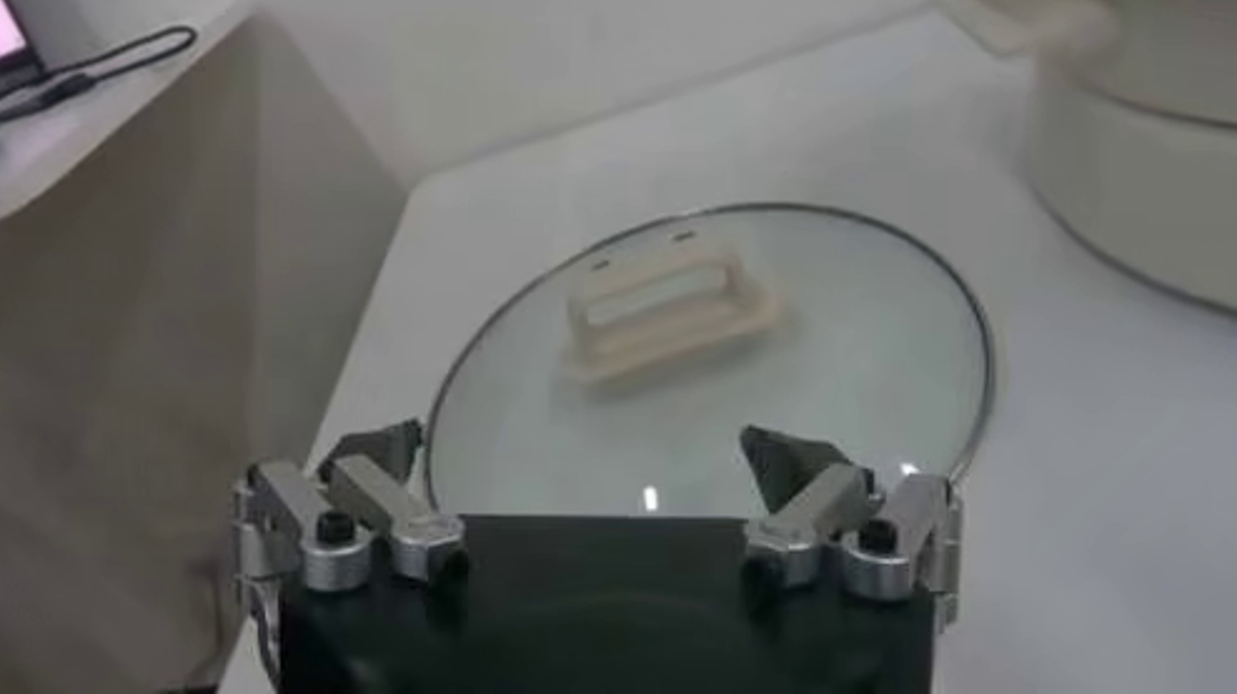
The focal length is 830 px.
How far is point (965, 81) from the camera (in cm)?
54.0
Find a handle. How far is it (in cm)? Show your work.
Location: (667, 301)
Edge pixels: (571, 329), (748, 273)
Apparent span = √((748 − 571)² + (329 − 273)²) = 186 px
True span ≈ 8.8 cm
Distance = focal length × true span / apparent span = 830 × 8.8 / 186 = 39.3 cm
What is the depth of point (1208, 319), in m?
0.33
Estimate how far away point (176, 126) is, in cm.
72.9
